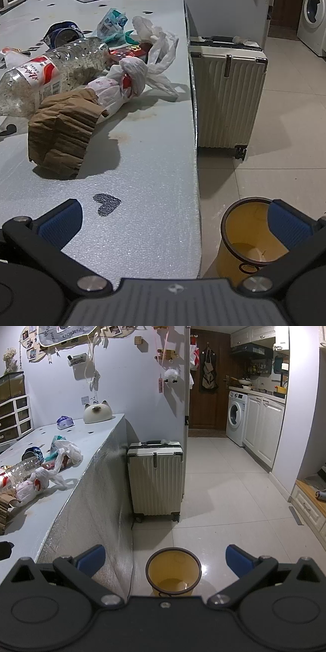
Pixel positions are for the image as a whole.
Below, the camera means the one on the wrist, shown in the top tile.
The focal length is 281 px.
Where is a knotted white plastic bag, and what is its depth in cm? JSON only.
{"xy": [134, 76], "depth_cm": 36.7}
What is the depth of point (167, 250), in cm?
21.8
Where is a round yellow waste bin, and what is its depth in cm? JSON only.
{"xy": [245, 242], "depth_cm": 99.0}
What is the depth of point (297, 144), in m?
1.486
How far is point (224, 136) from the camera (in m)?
1.318
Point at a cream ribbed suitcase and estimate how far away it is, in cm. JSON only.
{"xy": [228, 95], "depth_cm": 117.3}
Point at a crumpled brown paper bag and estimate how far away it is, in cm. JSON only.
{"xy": [63, 133], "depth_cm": 27.1}
